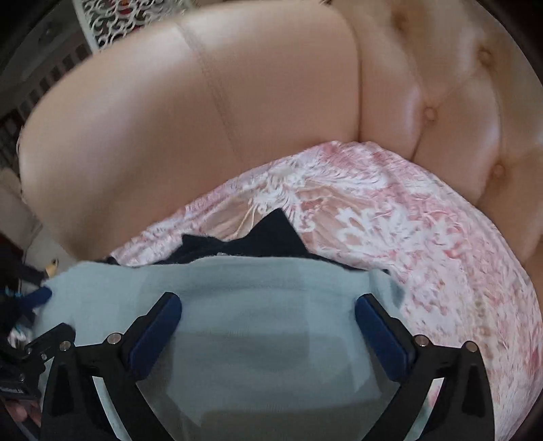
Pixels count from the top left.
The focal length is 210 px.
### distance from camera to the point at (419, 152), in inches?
About 9.1 inches

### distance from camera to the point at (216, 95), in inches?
About 6.9 inches

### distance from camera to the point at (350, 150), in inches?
About 9.6 inches

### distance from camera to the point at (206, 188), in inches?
About 9.6 inches

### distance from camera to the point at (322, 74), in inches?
About 8.0 inches

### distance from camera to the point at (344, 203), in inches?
About 7.3 inches

